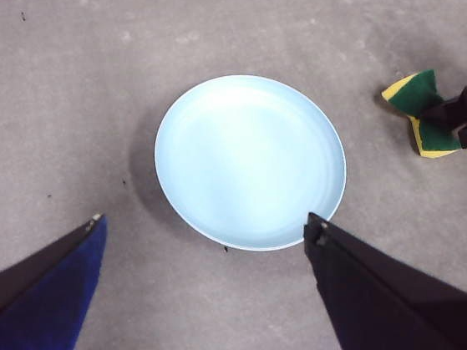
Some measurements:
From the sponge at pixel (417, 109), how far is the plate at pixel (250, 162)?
214mm

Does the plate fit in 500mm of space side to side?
yes

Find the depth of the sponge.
451mm

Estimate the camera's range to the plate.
416mm

